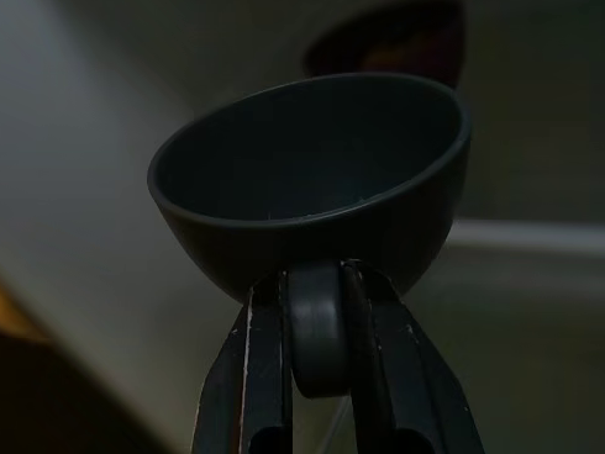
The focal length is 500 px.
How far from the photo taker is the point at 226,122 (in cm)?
17.4

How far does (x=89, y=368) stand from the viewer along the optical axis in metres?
0.231

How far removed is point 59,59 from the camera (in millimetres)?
200

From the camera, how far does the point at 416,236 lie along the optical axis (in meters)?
0.115

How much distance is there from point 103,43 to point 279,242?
0.528ft

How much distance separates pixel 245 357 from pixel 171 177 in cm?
8.4

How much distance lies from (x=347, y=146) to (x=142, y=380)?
0.513 ft

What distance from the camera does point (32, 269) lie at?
0.204 m

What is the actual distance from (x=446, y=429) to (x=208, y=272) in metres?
0.072

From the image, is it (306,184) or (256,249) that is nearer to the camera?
(256,249)

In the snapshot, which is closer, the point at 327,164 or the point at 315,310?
the point at 315,310

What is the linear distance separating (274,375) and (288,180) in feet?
0.384

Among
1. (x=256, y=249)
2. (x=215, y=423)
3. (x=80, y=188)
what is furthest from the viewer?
(x=80, y=188)

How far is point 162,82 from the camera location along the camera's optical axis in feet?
0.785

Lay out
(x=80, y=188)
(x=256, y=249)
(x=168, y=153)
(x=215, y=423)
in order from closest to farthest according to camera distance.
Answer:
1. (x=215, y=423)
2. (x=256, y=249)
3. (x=168, y=153)
4. (x=80, y=188)

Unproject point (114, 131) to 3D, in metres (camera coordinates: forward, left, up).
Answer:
(0.222, 0.087, 0.044)

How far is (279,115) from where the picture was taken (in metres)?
0.179

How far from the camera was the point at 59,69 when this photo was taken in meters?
0.200

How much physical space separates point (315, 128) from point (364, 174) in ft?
0.080

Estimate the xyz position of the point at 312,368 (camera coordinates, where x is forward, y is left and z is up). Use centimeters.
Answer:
(8.7, -0.2, -2.4)

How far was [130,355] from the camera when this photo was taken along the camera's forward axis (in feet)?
0.787

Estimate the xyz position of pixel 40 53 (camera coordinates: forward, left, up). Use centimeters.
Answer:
(19.4, 10.8, 7.1)

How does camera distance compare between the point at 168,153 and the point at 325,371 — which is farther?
the point at 168,153
